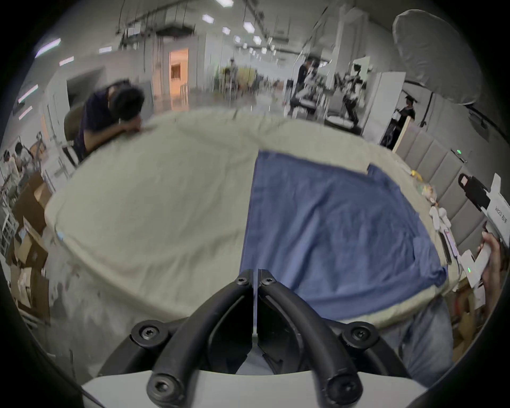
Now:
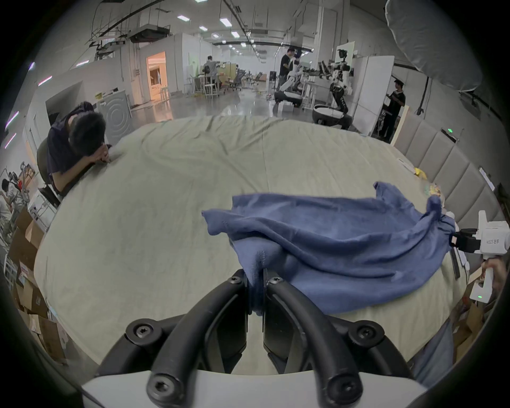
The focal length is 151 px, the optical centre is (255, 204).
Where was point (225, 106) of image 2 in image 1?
[241, 107]
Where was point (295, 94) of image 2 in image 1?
[310, 102]
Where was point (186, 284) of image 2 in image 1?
[218, 202]
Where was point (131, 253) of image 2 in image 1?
[170, 184]
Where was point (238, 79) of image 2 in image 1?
[256, 84]
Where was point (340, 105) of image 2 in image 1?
[351, 116]
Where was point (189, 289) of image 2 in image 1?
[220, 205]
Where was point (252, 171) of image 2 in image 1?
[271, 147]
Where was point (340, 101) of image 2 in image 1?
[351, 111]
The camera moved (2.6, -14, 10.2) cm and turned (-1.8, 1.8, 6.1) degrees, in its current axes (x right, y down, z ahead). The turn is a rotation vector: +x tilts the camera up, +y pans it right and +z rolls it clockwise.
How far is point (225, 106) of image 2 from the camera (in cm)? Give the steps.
Match in image 1: (241, 107)
Lens distortion: too large to triangulate
Depth ≈ 310.6 cm
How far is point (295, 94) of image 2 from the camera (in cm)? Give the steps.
Match in image 1: (310, 102)
Lens distortion: too large to triangulate
Depth ≈ 302.7 cm
